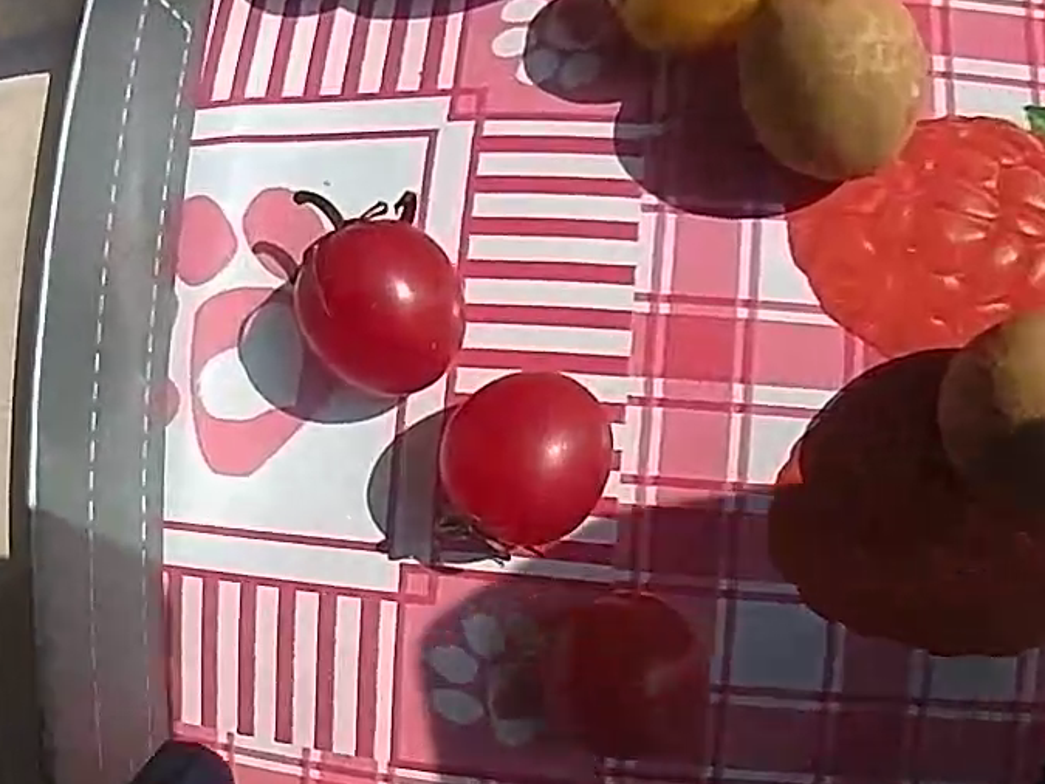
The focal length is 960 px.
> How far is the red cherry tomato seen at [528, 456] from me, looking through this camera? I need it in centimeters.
Around 11.5 centimeters.
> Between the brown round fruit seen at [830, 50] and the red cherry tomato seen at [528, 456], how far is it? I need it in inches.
Around 2.4 inches.
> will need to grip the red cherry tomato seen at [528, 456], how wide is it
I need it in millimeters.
Around 21 millimeters.
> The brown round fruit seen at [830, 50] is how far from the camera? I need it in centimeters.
Around 10.7 centimeters.
